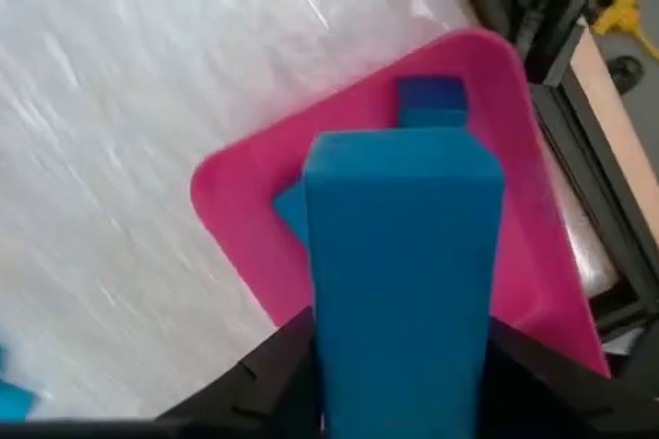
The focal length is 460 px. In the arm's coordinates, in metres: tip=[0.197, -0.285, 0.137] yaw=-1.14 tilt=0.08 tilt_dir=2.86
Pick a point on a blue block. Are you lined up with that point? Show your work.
Blue block: at (400, 287)
Where the gripper would land: (385, 331)
Error right in the image ≈ 0.001 m
Error up in the image ≈ 0.025 m
Image right, in the arm's axes = (cos(yaw), sin(yaw)) = (cos(-1.14), sin(-1.14)) = (0.418, -0.909)
Image up, in the arm's axes = (-sin(yaw), cos(yaw)) = (0.909, 0.418)
Move = error right × image right + error up × image up = 0.001 × (0.418, -0.909) + 0.025 × (0.909, 0.418) = (0.023, 0.010) m
New position = tip + move = (0.197, -0.285) + (0.023, 0.010) = (0.220, -0.275) m
Distance to move = √(0.023² + 0.010²) = 0.025 m
Lined up (within 0.02 m)? 0.025 ≥ 0.02, so no
